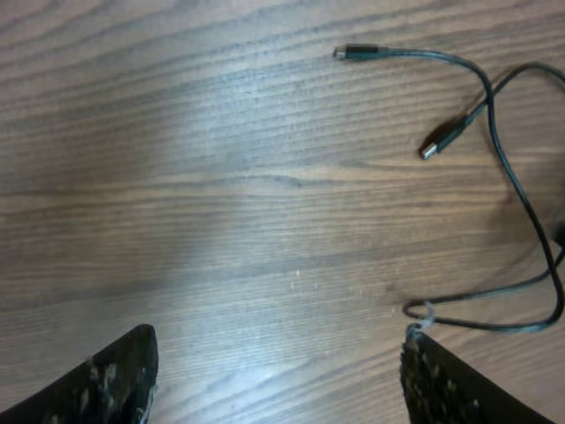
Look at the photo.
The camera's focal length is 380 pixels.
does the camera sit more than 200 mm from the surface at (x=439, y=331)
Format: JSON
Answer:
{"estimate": true}
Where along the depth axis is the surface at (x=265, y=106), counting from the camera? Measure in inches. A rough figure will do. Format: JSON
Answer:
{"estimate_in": 11}
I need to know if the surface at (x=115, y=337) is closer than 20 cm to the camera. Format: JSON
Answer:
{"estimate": false}
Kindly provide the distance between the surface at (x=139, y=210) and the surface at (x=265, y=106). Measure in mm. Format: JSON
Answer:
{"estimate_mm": 114}
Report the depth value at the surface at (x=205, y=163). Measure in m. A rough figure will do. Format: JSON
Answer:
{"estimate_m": 0.27}
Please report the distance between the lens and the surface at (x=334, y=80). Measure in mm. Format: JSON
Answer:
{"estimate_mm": 279}
